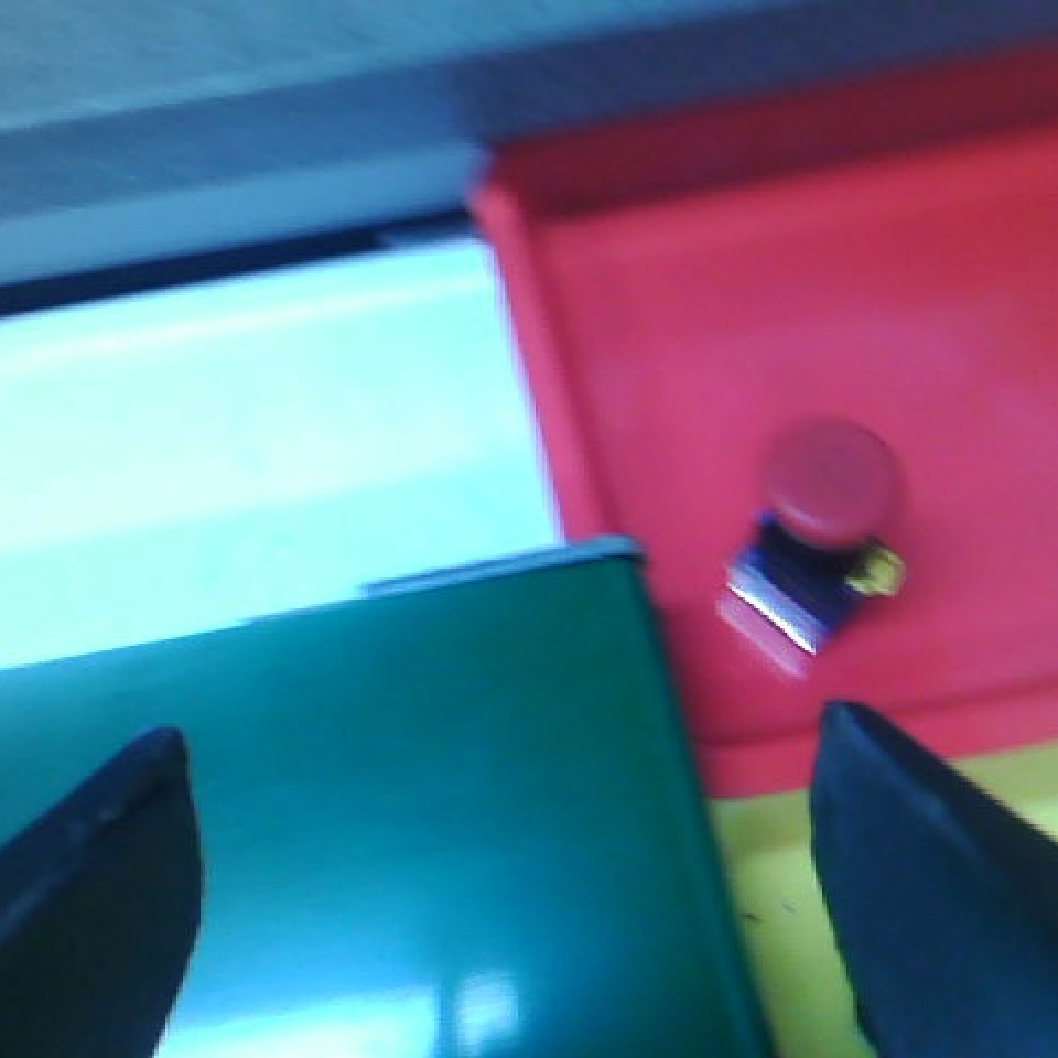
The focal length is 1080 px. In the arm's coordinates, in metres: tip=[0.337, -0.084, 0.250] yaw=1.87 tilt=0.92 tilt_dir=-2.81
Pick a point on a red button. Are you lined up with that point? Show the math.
Red button: pixel (832, 472)
Spot straight below the gripper: (555, 1008)
Error right in the picture ≈ 0.081 m
Error up in the picture ≈ 0.128 m
Picture right, in the arm's axes = (cos(yaw), sin(yaw)) = (cos(1.87), sin(1.87)) = (-0.295, 0.956)
Picture up, in the arm's axes = (-sin(yaw), cos(yaw)) = (-0.956, -0.295)
Move = error right * picture right + error up * picture up = 0.081 * (-0.295, 0.956) + 0.128 * (-0.956, -0.295) = (-0.146, 0.040) m
New position = tip + move = (0.337, -0.084) + (-0.146, 0.040) = (0.191, -0.044) m
Distance to move = sqrt((-0.146)^2 + 0.040^2) = 0.151 m
Lined up (within 0.02 m)? 0.151 >= 0.02, so no
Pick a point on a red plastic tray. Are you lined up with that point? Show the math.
Red plastic tray: pixel (948, 258)
Spot straight below the gripper: (555, 1008)
Error right in the picture ≈ 0.161 m
Error up in the picture ≈ 0.265 m
Picture right, in the arm's axes = (cos(yaw), sin(yaw)) = (cos(1.87), sin(1.87)) = (-0.295, 0.956)
Picture up, in the arm's axes = (-sin(yaw), cos(yaw)) = (-0.956, -0.295)
Move = error right * picture right + error up * picture up = 0.161 * (-0.295, 0.956) + 0.265 * (-0.956, -0.295) = (-0.301, 0.076) m
New position = tip + move = (0.337, -0.084) + (-0.301, 0.076) = (0.036, -0.008) m
Distance to move = sqrt((-0.301)^2 + 0.076^2) = 0.310 m
Lined up (within 0.02 m)? 0.310 >= 0.02, so no
